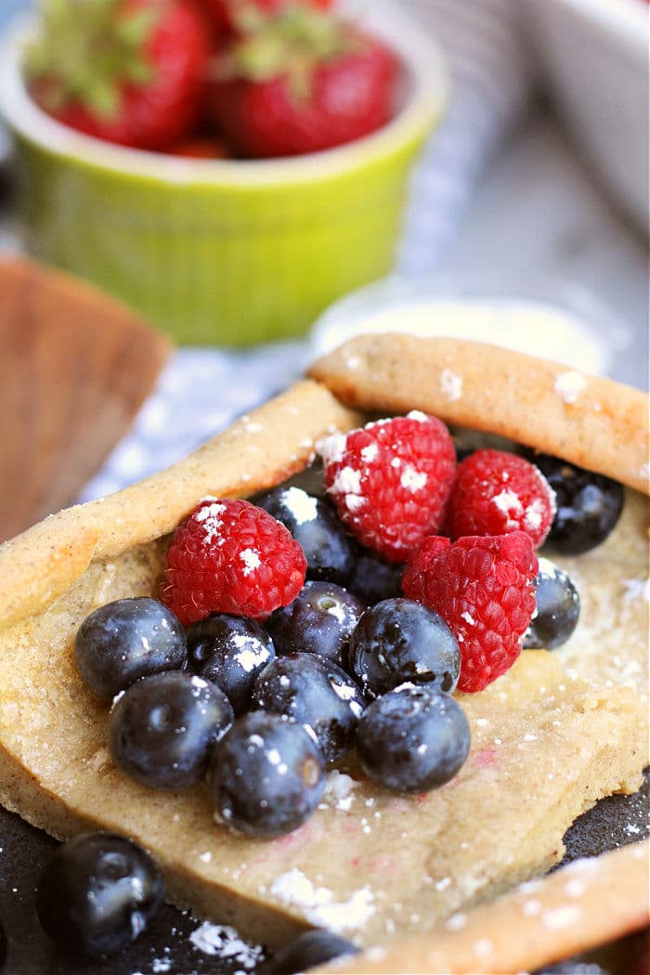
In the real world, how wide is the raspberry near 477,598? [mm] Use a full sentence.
In reality, the raspberry near 477,598 is 18 millimetres wide.
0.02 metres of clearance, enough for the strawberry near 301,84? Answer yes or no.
no
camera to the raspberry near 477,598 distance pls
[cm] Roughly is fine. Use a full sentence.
The z-distance from the camera to the raspberry near 477,598 is 22 centimetres.
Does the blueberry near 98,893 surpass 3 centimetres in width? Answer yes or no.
no
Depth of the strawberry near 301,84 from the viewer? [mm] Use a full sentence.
Relative to the camera, the strawberry near 301,84 sits at a depth of 375 millimetres.
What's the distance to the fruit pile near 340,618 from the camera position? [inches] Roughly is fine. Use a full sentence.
The fruit pile near 340,618 lies at roughly 9 inches from the camera.
